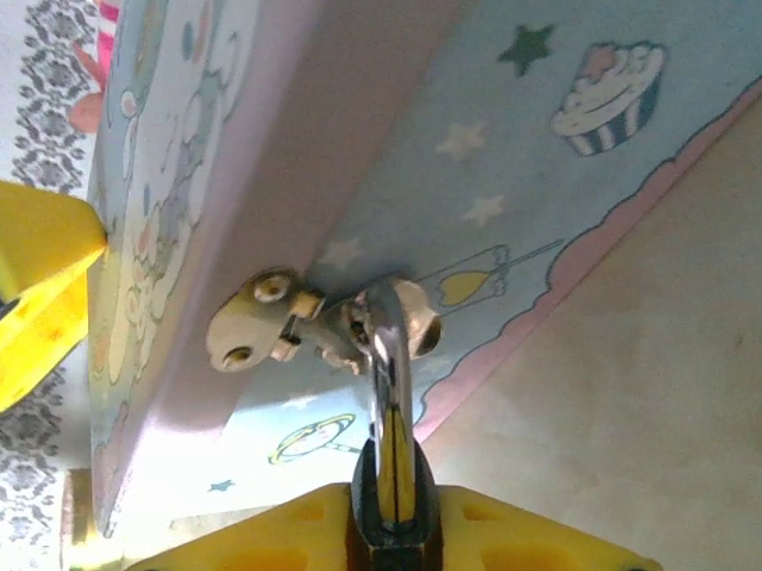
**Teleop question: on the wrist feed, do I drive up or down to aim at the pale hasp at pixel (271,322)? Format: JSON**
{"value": "up"}

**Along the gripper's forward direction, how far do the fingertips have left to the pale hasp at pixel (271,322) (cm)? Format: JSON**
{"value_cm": 0.8}

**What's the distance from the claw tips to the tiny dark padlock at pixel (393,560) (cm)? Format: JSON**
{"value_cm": 2.4}

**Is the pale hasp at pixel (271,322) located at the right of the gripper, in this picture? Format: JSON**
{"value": false}

